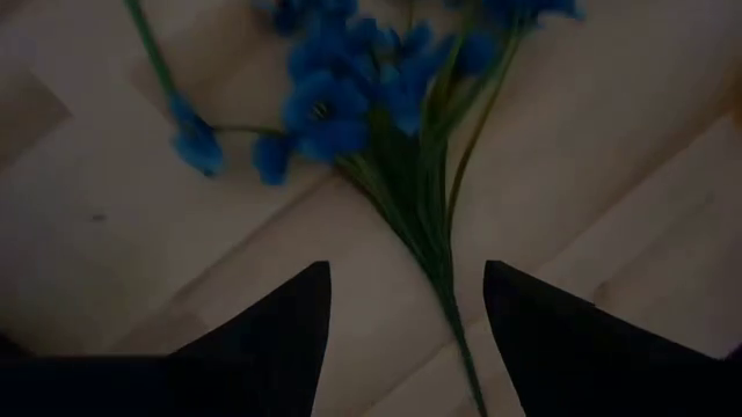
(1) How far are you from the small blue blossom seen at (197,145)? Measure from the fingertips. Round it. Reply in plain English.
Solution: 12 centimeters.
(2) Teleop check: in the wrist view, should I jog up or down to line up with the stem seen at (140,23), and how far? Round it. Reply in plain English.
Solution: About 8 centimeters up.
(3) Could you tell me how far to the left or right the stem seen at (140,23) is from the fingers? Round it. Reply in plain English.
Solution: Approximately 11 centimeters to the left.
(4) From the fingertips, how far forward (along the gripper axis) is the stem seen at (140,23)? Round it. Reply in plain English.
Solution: Still 9 centimeters.
